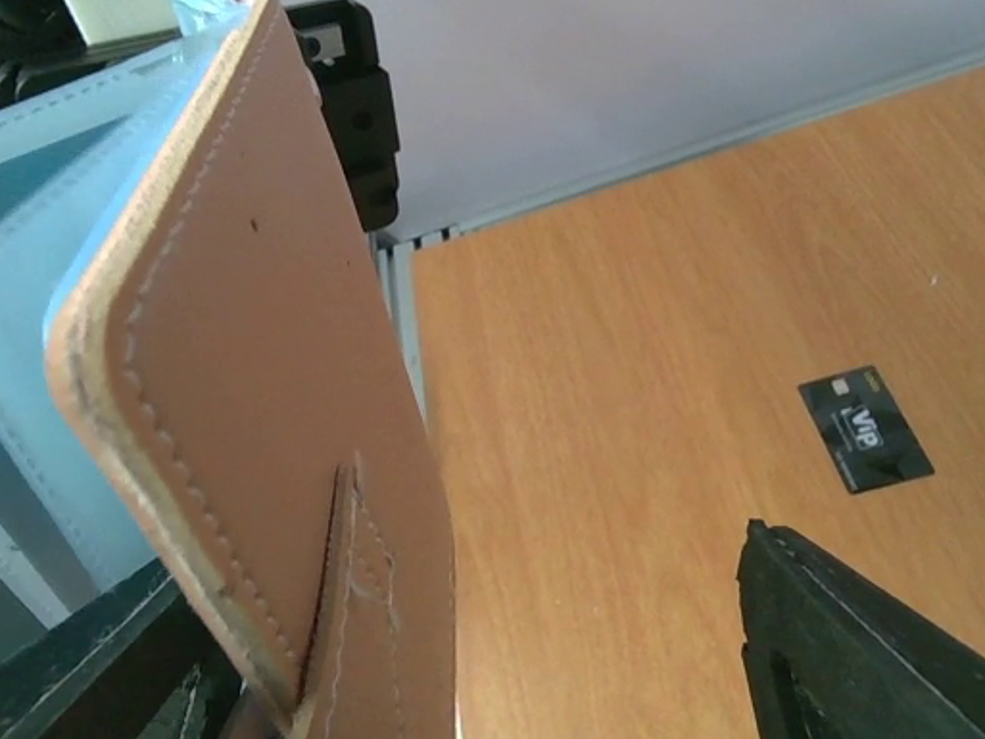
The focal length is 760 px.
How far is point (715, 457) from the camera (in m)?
0.509
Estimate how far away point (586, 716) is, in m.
0.434
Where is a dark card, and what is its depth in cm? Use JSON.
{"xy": [872, 444], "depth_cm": 48.2}
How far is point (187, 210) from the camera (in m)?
0.065
